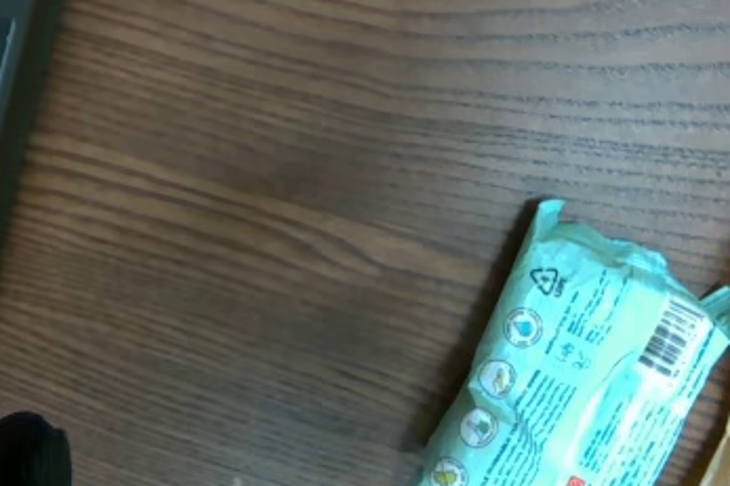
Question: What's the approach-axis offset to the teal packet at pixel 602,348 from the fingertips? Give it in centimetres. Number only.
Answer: 11.3

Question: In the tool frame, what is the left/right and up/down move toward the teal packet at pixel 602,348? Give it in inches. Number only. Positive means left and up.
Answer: (-2.8, -2.7)

